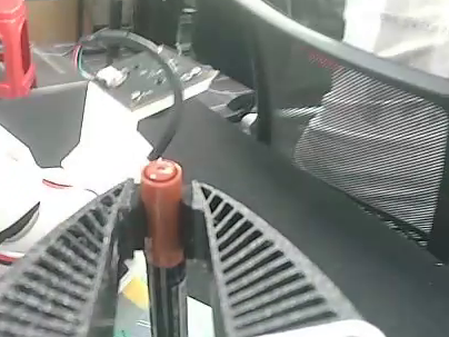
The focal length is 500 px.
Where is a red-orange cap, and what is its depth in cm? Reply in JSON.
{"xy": [162, 229], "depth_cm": 12.8}
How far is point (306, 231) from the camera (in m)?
0.534
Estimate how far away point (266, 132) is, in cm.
82.7
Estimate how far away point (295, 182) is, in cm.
60.6
